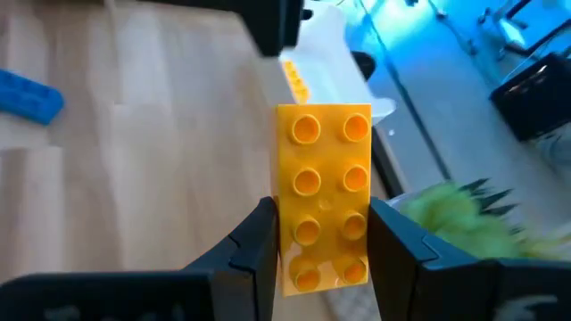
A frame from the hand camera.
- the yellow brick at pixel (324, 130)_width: 0.030 m.
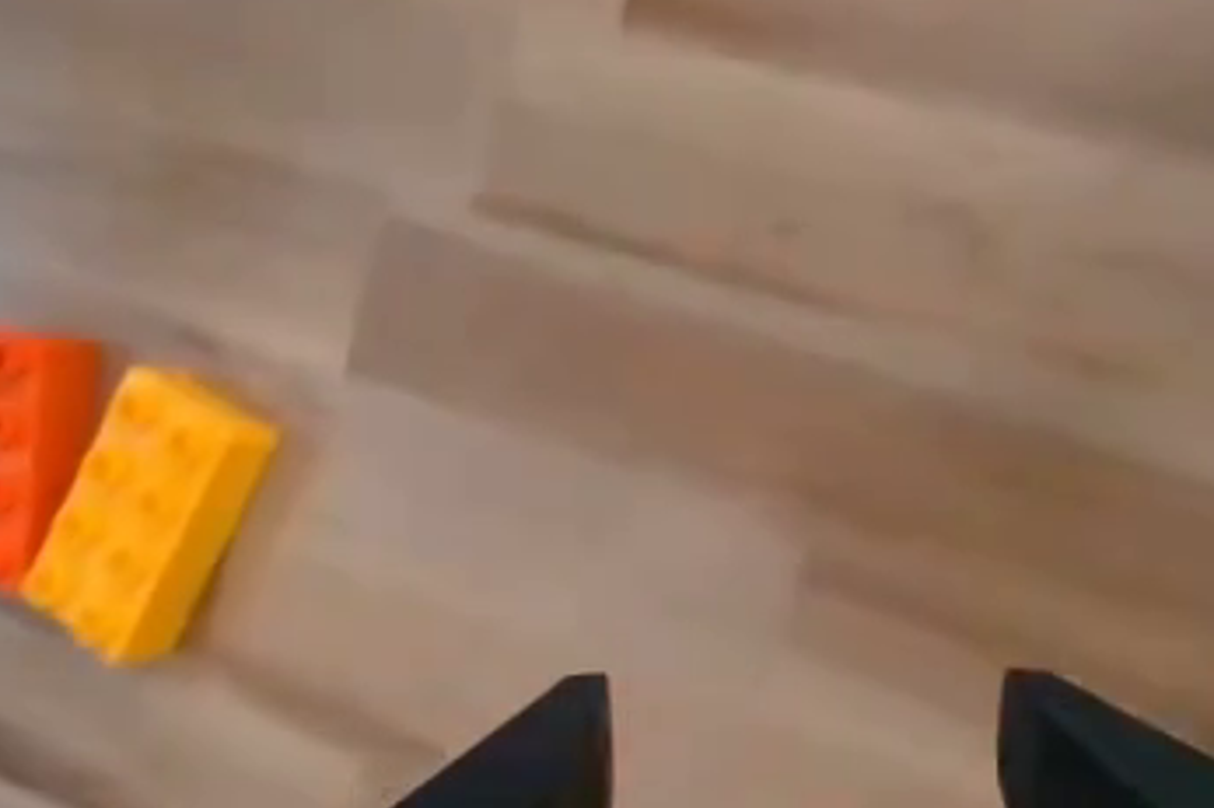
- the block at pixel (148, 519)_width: 0.037 m.
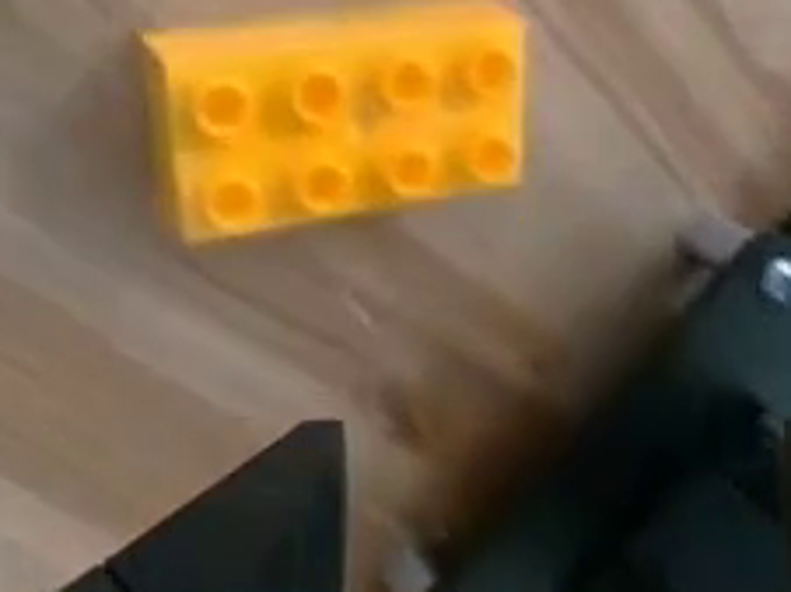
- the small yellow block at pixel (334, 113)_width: 0.033 m.
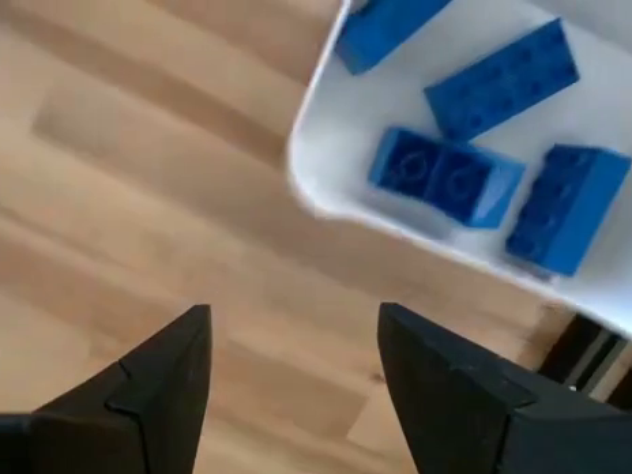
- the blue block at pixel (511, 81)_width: 0.032 m.
